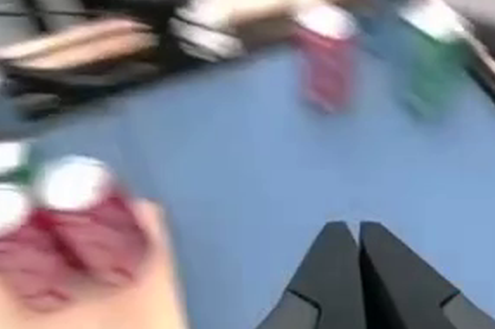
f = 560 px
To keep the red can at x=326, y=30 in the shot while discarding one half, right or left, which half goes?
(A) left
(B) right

A

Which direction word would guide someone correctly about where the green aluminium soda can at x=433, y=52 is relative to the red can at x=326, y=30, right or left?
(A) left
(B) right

B

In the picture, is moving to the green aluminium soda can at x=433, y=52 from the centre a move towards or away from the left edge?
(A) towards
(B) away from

B

